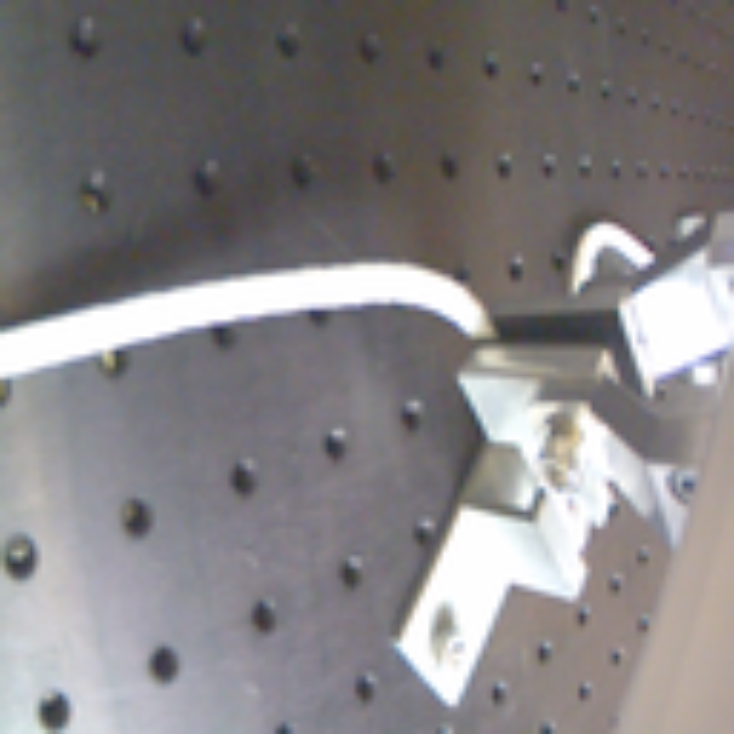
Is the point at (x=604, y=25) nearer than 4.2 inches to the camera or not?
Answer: nope
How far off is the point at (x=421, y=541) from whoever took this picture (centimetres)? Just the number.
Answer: 16.3
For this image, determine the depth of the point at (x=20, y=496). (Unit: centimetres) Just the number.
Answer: 10.1
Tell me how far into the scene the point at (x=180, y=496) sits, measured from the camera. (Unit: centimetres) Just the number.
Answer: 12.1
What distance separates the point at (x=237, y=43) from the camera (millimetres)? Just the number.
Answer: 129
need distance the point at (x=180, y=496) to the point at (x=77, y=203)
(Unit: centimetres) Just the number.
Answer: 4.9
